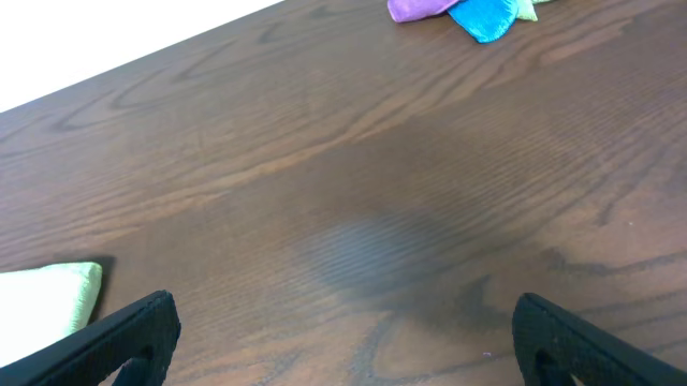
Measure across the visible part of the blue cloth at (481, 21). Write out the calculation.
True size ≈ 6.7 cm
Edge pixels: (456, 21), (513, 21)
Size in the image = 513 − 456 = 57 px
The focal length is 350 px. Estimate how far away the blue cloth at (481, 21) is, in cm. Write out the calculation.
Distance = focal length × true size / size in the image = 350 × 6.7 / 57 = 41.1 cm
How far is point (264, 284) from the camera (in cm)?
30.7
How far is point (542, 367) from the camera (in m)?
0.082
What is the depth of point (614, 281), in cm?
25.2
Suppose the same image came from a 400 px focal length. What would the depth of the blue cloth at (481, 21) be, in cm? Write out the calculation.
Distance = focal length × true size / size in the image = 400 × 6.7 / 57 = 47.0 cm
